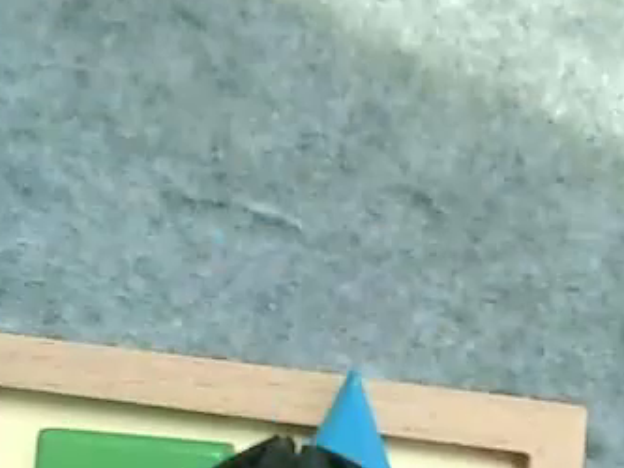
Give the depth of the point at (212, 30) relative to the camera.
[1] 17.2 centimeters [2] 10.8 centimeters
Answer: 1
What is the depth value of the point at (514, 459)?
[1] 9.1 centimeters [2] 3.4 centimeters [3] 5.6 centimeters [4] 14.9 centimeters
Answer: 4
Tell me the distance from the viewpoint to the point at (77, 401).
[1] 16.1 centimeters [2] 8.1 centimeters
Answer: 1
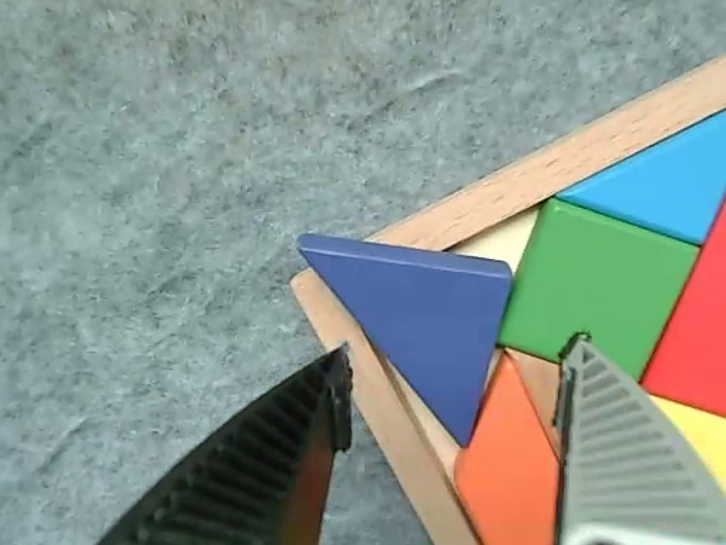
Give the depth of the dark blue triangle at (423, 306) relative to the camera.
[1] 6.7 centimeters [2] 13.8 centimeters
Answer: 2
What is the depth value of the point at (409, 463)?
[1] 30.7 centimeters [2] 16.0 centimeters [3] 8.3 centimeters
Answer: 2
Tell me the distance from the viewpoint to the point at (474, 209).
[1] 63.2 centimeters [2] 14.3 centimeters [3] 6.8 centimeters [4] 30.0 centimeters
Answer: 2
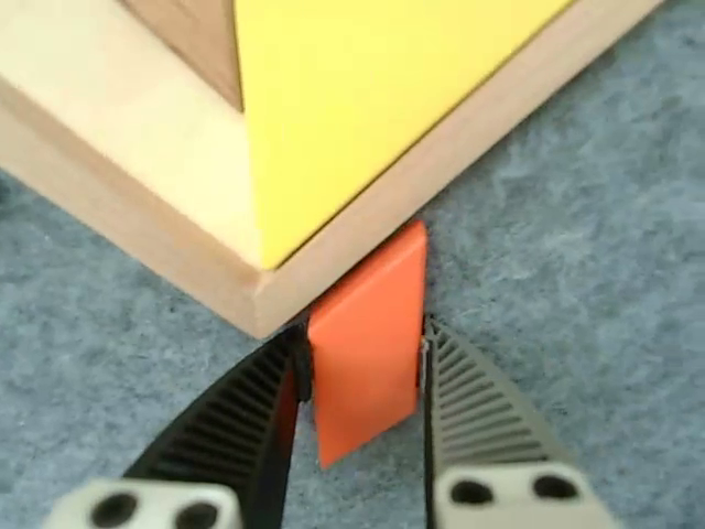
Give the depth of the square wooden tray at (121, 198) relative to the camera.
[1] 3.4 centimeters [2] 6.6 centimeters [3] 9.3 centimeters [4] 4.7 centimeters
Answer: 3
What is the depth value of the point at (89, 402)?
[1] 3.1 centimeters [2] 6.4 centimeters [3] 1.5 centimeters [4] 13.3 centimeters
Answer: 4
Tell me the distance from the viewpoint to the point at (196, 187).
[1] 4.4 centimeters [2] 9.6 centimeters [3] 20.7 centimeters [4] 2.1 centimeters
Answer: 2
